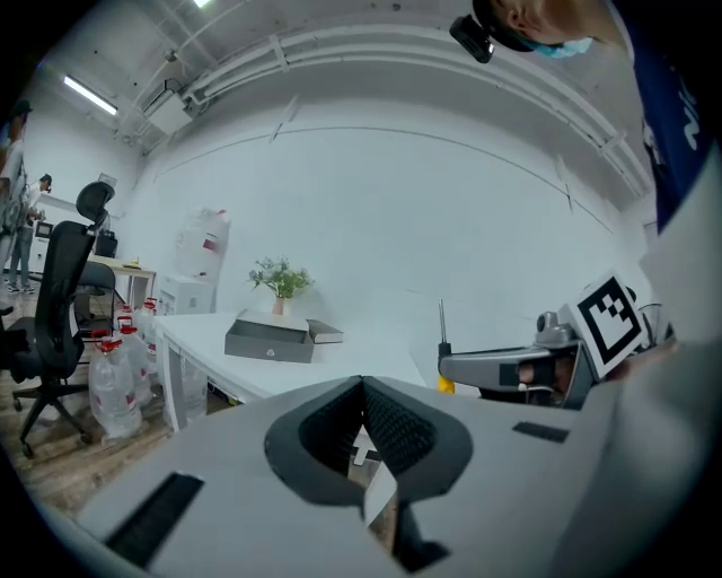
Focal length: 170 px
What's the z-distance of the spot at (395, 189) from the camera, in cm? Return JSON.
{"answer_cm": 90.9}

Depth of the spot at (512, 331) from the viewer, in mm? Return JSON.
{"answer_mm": 790}

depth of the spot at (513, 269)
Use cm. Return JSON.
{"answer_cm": 80.4}

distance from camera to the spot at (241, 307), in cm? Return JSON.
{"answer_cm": 98.6}

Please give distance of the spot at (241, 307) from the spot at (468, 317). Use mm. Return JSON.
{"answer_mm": 1373}

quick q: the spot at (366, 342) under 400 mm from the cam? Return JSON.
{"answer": false}

